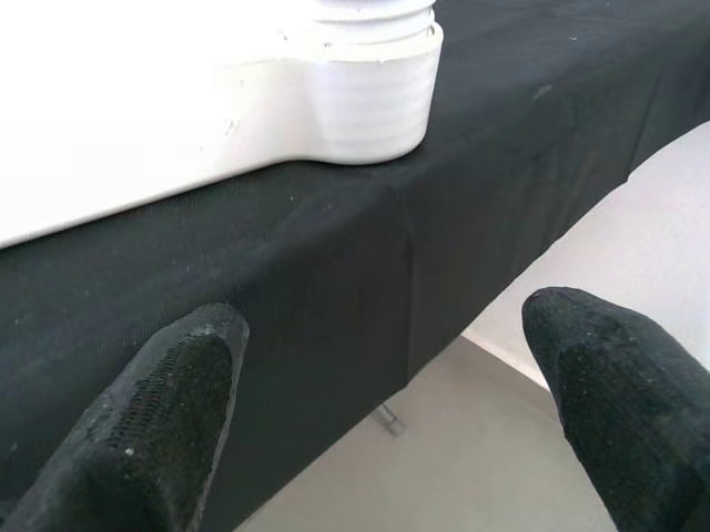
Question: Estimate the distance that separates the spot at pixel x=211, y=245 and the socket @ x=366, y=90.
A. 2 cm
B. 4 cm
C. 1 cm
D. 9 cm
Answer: D.

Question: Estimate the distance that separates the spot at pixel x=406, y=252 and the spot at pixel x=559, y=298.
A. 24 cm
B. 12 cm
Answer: B.

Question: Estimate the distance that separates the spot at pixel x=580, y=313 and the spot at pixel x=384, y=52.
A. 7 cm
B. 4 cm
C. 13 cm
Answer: C.

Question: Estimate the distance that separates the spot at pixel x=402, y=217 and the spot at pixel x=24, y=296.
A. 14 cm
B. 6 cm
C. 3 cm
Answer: A.

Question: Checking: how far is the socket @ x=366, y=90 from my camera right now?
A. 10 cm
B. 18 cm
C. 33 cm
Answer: B.

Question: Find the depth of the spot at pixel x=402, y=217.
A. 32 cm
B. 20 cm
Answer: B.

